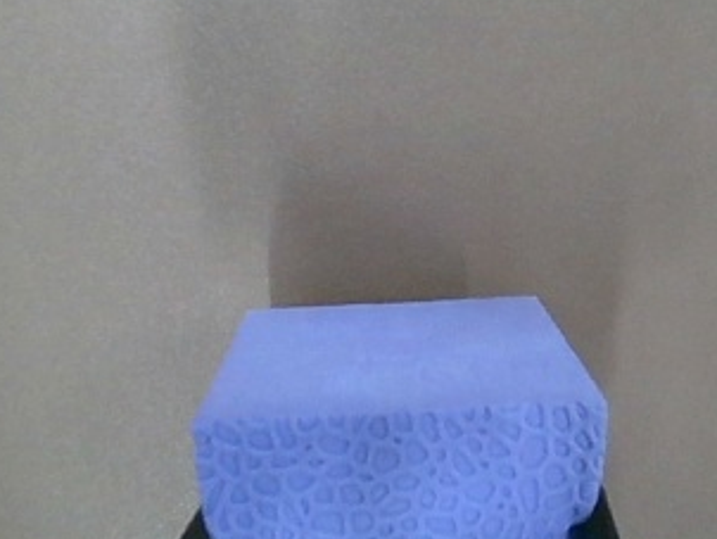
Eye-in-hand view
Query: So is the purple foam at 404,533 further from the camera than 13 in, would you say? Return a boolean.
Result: False
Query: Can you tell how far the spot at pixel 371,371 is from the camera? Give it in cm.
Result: Around 15 cm.
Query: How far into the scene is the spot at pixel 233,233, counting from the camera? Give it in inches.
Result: Approximately 8 in.
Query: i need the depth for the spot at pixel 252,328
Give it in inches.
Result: 7 in from the camera.
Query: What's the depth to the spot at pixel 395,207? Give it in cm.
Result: It's 20 cm away.
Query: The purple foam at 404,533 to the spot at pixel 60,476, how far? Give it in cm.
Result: Straight line: 11 cm.
